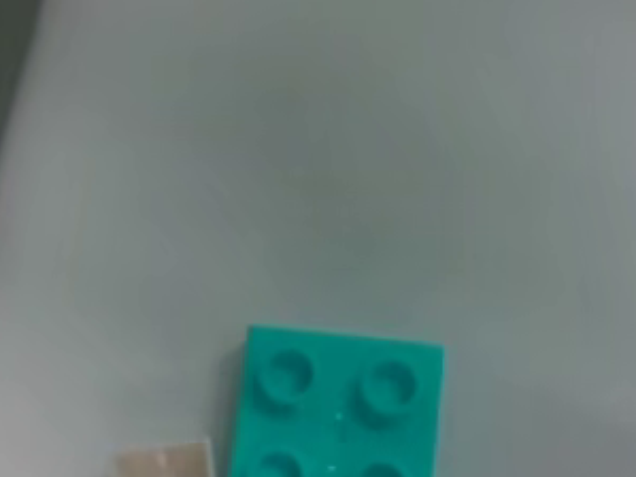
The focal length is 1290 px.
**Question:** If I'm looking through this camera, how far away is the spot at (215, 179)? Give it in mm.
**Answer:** Somewhere near 218 mm.

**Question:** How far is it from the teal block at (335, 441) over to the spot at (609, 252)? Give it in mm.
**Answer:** Straight line: 56 mm.

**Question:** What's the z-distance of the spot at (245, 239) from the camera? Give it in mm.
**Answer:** Estimated at 215 mm.

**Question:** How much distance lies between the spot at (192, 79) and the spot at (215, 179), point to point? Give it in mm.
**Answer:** 19 mm or so.

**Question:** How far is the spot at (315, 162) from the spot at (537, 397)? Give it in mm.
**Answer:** ~53 mm

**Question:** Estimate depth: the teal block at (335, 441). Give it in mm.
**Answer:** Approximately 198 mm.

